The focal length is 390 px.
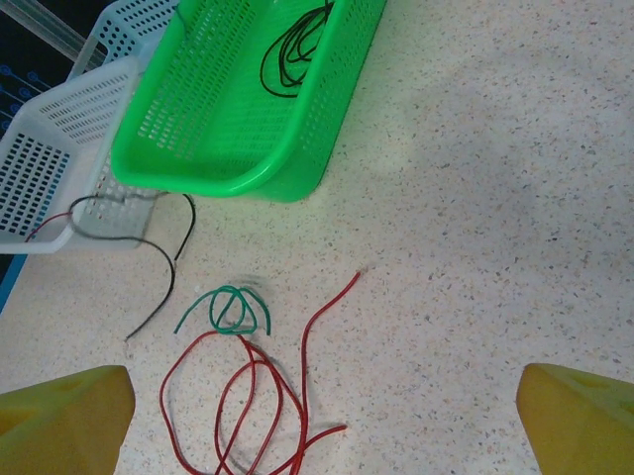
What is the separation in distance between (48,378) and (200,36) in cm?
49.0

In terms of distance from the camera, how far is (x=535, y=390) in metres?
0.087

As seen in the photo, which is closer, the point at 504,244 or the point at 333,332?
the point at 504,244

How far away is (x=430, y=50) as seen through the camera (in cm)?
37.8

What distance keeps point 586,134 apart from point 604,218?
6.7 centimetres

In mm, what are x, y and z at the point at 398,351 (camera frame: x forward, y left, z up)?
(290, -60, -83)

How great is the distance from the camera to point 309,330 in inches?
13.18

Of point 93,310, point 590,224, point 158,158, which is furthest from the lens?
point 93,310

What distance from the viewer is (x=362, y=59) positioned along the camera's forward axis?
40.5 cm

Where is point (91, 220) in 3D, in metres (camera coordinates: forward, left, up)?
(0.425, 0.250, 0.024)

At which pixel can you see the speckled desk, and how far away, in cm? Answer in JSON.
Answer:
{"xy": [475, 247], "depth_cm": 28.8}

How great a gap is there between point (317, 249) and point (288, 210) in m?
0.061

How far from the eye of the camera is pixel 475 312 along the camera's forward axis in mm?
273

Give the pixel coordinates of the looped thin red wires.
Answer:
(248, 396)

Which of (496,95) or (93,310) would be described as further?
(93,310)

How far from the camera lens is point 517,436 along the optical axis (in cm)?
23.5

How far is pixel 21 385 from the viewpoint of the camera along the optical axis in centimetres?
53.5

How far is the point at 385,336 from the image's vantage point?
299mm

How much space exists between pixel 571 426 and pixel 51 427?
3.83 inches
